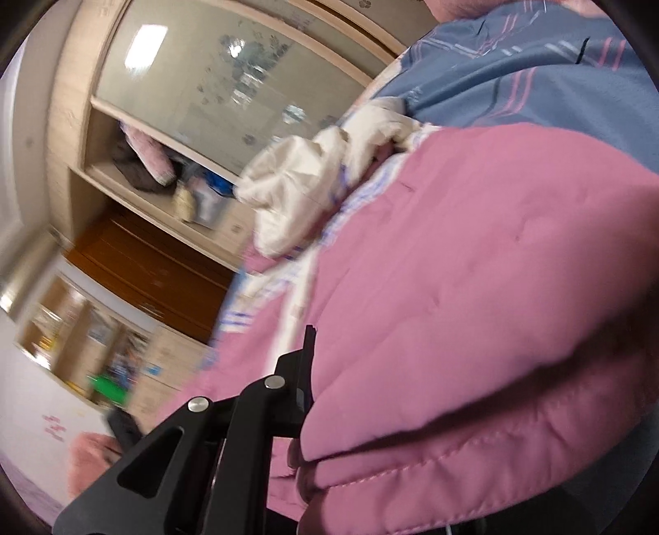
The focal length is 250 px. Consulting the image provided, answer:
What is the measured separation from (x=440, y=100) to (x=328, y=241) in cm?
27.3

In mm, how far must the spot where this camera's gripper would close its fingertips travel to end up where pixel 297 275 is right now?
221

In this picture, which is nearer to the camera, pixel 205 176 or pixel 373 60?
pixel 373 60

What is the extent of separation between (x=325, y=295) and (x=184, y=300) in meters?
2.269

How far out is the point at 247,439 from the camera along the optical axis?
55 mm

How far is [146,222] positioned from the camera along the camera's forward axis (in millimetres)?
2194

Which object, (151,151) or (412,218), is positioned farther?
(151,151)

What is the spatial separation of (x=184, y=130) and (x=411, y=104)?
1.146 metres

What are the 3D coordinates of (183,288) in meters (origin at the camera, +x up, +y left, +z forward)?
(-0.177, 1.349, 2.143)

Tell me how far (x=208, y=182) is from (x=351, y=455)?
1.483 meters

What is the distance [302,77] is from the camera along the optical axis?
2.788ft

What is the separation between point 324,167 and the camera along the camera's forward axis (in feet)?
1.046

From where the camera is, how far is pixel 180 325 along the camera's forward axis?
1.905m

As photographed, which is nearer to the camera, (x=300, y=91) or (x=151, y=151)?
(x=300, y=91)

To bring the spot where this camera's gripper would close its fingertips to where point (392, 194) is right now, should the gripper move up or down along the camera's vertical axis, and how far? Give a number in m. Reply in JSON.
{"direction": "up", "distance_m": 0.107}

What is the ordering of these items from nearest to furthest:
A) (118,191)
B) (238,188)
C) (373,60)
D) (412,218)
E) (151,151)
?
1. (412,218)
2. (238,188)
3. (373,60)
4. (151,151)
5. (118,191)

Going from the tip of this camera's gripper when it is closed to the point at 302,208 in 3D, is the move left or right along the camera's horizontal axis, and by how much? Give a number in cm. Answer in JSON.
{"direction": "left", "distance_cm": 3.2}

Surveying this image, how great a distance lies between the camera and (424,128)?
24.8cm

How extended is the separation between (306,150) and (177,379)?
172.0 centimetres

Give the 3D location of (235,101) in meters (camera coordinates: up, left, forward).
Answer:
(0.767, 0.413, 0.920)

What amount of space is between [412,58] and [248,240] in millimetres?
1374

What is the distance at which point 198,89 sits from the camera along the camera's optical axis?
853mm

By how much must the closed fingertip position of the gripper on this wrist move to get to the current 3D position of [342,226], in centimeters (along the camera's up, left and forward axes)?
(8.7, -1.8, 16.4)

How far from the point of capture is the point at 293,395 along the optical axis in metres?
0.082

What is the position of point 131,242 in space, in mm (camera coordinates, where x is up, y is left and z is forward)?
(269, 1903, 1945)

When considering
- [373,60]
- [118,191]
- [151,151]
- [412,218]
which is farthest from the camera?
[118,191]

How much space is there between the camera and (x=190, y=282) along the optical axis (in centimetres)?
223.6
